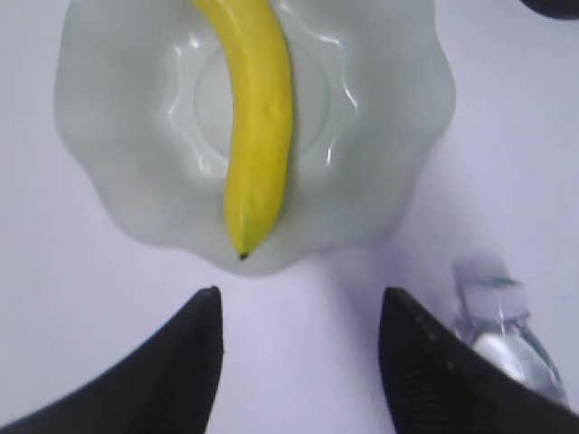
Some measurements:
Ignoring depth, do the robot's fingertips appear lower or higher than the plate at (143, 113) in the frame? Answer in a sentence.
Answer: In the frame, the robot's fingertips appear lower than the plate at (143, 113).
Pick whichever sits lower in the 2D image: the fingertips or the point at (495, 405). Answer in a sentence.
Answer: In the 2D image, the point at (495, 405) appears lower than the fingertips.
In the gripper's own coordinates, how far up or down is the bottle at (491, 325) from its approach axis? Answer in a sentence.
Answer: It's 76mm down.
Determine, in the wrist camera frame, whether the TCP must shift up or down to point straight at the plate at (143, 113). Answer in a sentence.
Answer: Move the hand up.
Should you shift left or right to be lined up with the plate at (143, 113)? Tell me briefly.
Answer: Left, I think.
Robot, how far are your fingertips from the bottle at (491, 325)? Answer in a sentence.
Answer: It's 169mm.
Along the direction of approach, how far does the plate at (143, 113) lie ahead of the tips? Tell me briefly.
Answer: 183mm in the pointing direction.
